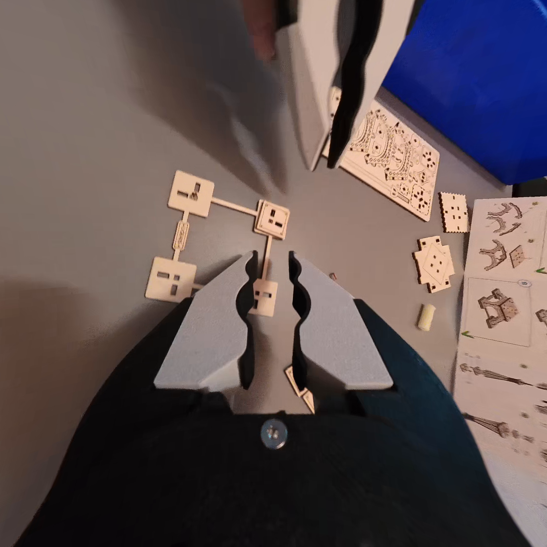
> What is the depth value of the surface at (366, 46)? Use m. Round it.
0.11 metres
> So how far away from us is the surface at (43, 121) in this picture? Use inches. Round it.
5 inches
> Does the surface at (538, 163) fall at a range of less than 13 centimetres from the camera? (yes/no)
no
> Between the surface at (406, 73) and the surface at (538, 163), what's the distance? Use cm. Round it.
20 centimetres
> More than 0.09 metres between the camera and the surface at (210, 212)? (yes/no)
yes
